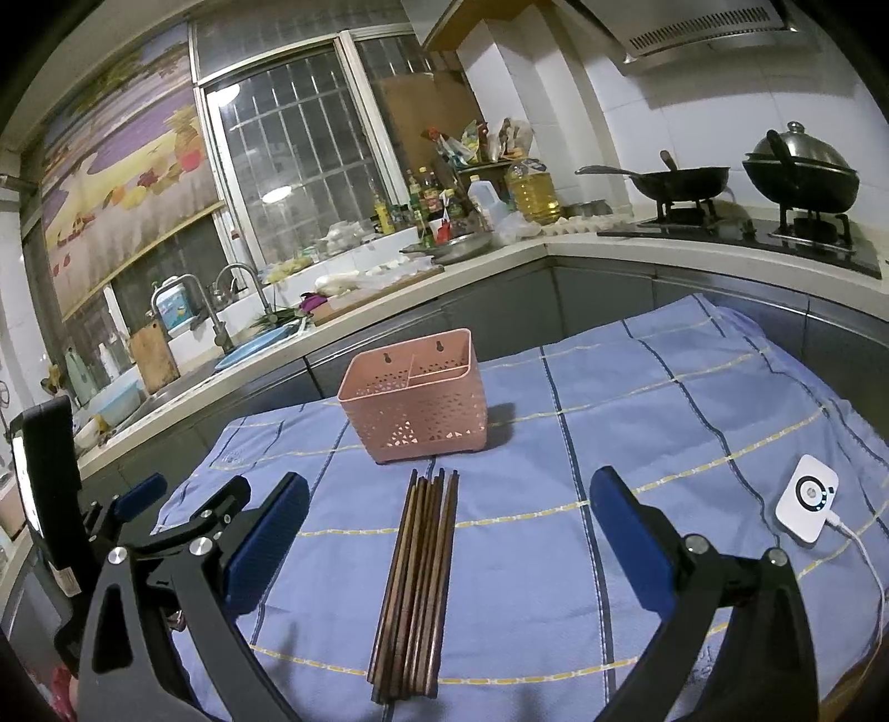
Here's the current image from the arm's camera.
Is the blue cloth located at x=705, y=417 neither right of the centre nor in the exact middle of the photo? No
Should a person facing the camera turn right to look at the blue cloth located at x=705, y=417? No
